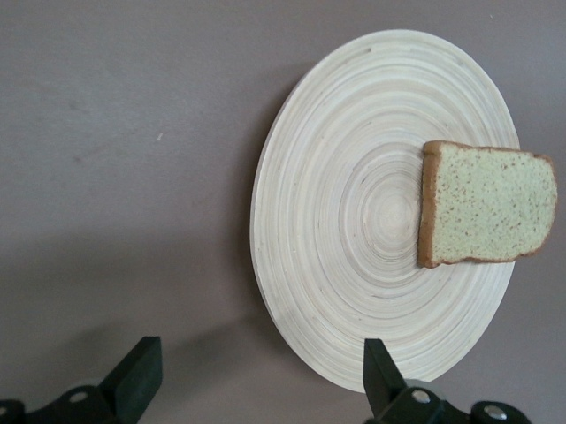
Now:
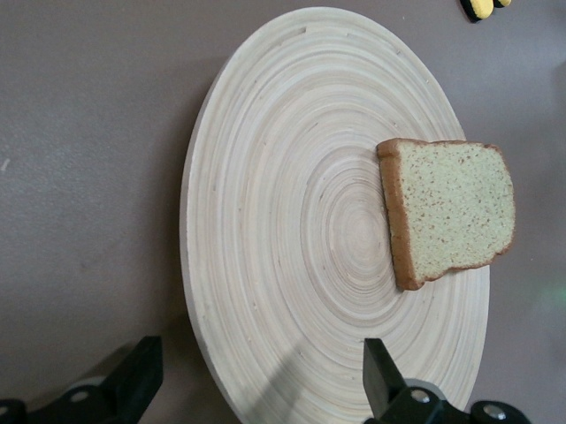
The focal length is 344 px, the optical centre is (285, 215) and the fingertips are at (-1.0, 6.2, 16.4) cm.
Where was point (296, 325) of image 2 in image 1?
[322, 270]
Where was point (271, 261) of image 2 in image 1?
[312, 223]
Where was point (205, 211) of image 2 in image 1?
[270, 183]
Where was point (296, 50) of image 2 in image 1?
[360, 66]
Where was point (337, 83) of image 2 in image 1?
[395, 90]
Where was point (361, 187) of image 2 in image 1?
[401, 177]
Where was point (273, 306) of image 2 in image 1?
[308, 253]
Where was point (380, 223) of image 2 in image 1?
[413, 208]
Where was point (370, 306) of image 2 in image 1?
[388, 272]
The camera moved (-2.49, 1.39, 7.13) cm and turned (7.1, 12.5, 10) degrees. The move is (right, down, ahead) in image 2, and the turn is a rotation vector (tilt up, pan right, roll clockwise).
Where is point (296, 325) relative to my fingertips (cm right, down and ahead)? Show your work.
Same point in image 1: (322, 270)
Lens distortion: small
Corrected for the turn = (322, 270) rotated by (-7.1, -12.5, -10) degrees = (260, 314)
Shift in x = 260 − 296 = -36 px
Pixels from centre = 260 − 285 = -25 px
Depth = (focal length × move right − pixels from centre × move ahead) / shift = (344 × (-2.49) − (-25) × 7.13) / (-36) = (-856.56 − (-178.25)) / (-36) = -678.31 / (-36) = 18.8 cm
Right of the camera = (x − centre x) × depth / focal length = (296 − 285) × 18.8 / 344 = 0.6 cm
Down from the camera = (y − centre y) × depth / focal length = (325 − 215) × 18.8 / 344 = 6.0 cm
Offset = (right, down, depth) − fingertips = (0.6, 6.0, 18.8) − (-1.0, 6.2, 16.4) = (1.6, -0.2, 2.4) cm
Is that point where the fingertips would close? no
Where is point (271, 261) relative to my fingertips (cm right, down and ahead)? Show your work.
Same point in image 1: (312, 223)
Lens distortion: small
Corrected for the turn = (312, 223) rotated by (-7.1, -12.5, -10) degrees = (242, 268)
Shift in x = 242 − 271 = -29 px
Pixels from centre = 242 − 285 = -43 px
Depth = (focal length × move right − pixels from centre × move ahead) / shift = (344 × (-2.49) − (-43) × 7.13) / (-29) = (-856.56 − (-306.59)) / (-29) = -549.97 / (-29) = 19.0 cm
Right of the camera = (x − centre x) × depth / focal length = (271 − 285) × 19.0 / 344 = -0.8 cm
Down from the camera = (y − centre y) × depth / focal length = (261 − 215) × 19.0 / 344 = 2.5 cm
Offset = (right, down, depth) − fingertips = (-0.8, 2.5, 19.0) − (-1.0, 6.2, 16.4) = (0.2, -3.7, 2.6) cm
Is that point where the fingertips would close? no
